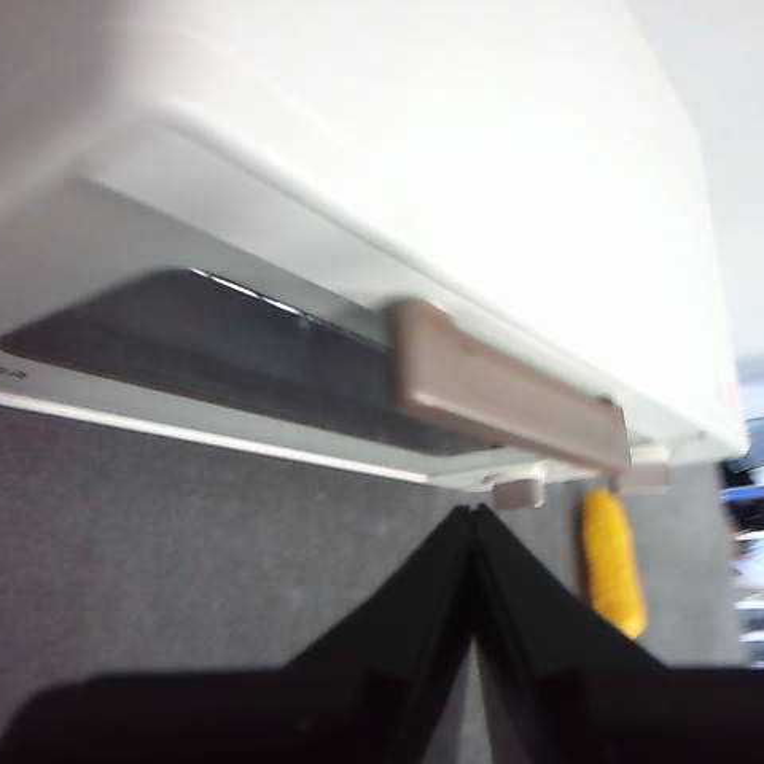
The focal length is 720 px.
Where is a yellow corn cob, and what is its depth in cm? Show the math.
Location: (615, 584)
Edge pixels: (588, 568), (634, 559)
Apparent span = √((634 − 588)² + (568 − 559)²) = 47 px
Physical span ≈ 4.1 cm
Distance from the camera = focal length × physical span ÷ apparent span = 720 × 4.1 ÷ 47 = 62.8 cm
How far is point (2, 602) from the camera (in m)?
0.258
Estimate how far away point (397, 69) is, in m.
0.169
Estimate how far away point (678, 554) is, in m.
0.863
